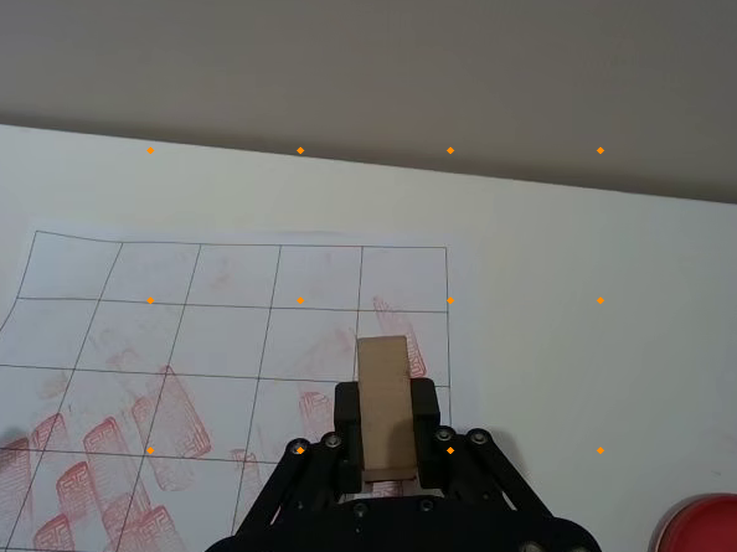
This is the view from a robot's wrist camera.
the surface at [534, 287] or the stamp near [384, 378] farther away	the surface at [534, 287]
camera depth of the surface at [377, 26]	8 in
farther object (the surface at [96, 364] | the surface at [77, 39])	the surface at [77, 39]
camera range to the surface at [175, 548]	6 in
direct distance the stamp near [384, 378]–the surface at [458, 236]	3 in
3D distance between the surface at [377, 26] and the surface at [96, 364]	7 in
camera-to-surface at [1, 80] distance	10 in
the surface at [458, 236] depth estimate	8 in
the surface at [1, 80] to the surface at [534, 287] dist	11 in
